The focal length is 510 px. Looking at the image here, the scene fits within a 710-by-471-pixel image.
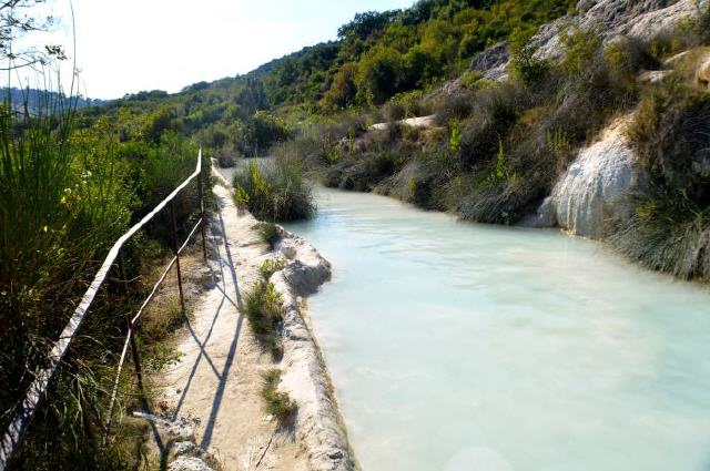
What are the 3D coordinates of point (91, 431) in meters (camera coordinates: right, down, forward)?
(-0.91, 0.68, 1.78)

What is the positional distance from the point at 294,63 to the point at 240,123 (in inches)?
1590

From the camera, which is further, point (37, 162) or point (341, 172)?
point (341, 172)

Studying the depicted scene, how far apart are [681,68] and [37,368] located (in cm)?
847

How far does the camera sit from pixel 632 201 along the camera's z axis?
697 cm

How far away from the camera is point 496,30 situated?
3284 centimetres

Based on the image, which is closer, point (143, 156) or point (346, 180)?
point (143, 156)

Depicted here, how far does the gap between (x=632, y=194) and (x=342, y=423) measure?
18.4ft

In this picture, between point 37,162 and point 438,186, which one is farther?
point 438,186

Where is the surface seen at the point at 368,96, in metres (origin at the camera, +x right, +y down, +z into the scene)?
(0.58, -5.82, 21.56)

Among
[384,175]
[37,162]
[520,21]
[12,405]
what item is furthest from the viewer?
[520,21]

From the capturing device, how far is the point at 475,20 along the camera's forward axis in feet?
127

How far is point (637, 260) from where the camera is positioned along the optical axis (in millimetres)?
6320

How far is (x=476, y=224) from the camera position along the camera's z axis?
30.5ft

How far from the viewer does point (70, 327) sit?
5.87ft

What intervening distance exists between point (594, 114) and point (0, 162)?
874 cm

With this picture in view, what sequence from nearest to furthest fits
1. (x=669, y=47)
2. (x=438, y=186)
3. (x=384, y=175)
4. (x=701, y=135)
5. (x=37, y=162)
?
1. (x=37, y=162)
2. (x=701, y=135)
3. (x=669, y=47)
4. (x=438, y=186)
5. (x=384, y=175)

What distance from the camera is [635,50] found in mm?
8758

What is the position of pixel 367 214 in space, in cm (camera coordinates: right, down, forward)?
(26, -44, 1065)

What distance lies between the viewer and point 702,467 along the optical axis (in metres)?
2.88

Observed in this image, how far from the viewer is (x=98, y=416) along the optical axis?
6.27ft

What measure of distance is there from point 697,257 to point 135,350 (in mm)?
5724

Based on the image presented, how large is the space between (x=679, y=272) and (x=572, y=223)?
2.52 metres
